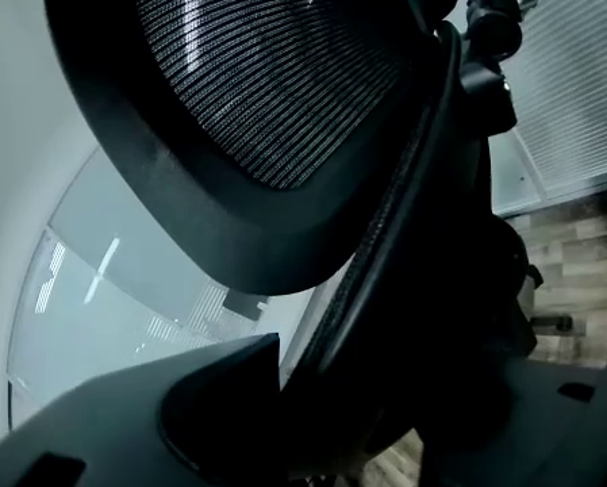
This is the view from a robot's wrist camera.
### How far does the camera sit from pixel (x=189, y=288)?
1.23 meters

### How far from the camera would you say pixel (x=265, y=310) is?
1.33 meters

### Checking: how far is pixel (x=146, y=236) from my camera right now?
1.18 meters

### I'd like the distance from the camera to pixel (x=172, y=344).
1.15 meters

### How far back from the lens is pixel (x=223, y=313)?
1.27 meters

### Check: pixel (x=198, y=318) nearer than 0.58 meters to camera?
no

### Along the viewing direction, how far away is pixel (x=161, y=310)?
1.16 meters

